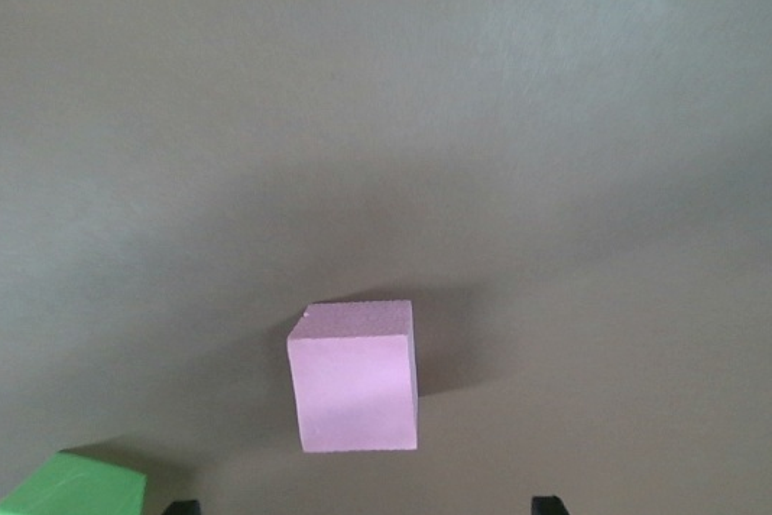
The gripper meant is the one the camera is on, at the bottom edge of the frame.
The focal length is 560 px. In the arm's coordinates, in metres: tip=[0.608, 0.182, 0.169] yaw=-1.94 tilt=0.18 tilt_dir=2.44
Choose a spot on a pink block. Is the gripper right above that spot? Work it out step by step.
Pink block: pixel (352, 349)
Going straight down, the gripper lands at: (393, 361)
Offset right in the image ≈ -0.020 m
Offset up in the image ≈ 0.005 m
Image right, in the arm's axes = (cos(yaw), sin(yaw)) = (cos(-1.94), sin(-1.94)) = (-0.361, -0.933)
Image up, in the arm's axes = (-sin(yaw), cos(yaw)) = (0.933, -0.361)
Move = offset right × image right + offset up × image up = -0.020 × (-0.361, -0.933) + 0.005 × (0.933, -0.361) = (0.012, 0.017) m
Target = tip + move = (0.608, 0.182) + (0.012, 0.017) = (0.620, 0.199) m
Length of the move = √(0.012² + 0.017²) = 0.021 m
Lined up (within 0.02 m)? 0.021 ≥ 0.02, so no
